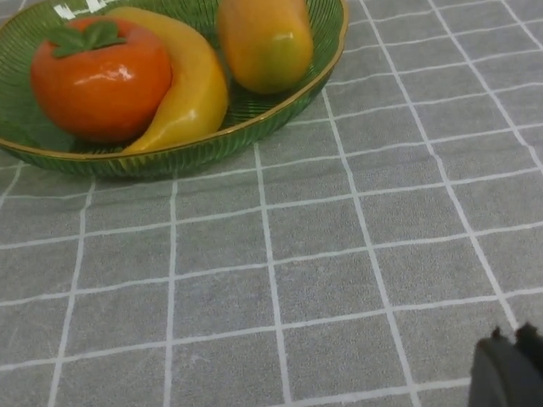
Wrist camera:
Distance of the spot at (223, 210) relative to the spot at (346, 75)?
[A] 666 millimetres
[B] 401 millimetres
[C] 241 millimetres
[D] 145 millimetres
D
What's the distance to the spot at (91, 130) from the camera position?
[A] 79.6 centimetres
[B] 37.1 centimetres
B
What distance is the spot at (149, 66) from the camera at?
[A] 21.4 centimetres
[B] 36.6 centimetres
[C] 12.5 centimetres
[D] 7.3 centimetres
B
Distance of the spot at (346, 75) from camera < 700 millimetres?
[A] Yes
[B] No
A
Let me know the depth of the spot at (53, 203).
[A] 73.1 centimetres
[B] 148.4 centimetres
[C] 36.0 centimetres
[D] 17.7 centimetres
C
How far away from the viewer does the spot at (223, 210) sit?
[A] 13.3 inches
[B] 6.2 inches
A
